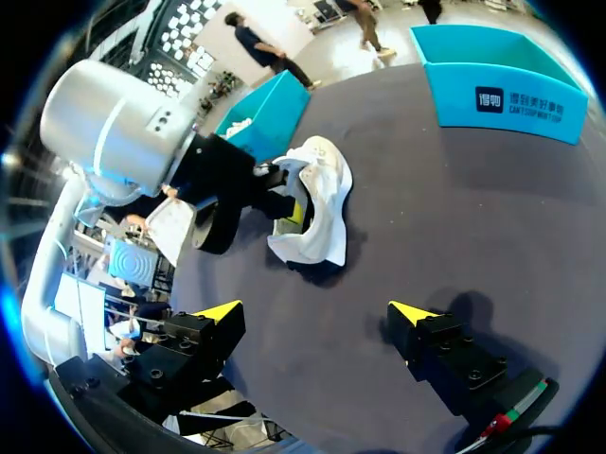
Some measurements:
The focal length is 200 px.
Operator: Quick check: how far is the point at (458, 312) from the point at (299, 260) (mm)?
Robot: About 238 mm
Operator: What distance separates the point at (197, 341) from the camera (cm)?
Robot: About 6.0 cm
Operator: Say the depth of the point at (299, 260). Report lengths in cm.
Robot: About 28.9 cm
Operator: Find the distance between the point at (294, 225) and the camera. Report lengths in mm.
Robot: About 316 mm
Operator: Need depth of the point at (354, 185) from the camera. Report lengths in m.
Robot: About 0.362 m
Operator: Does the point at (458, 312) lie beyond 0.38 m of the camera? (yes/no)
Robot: No
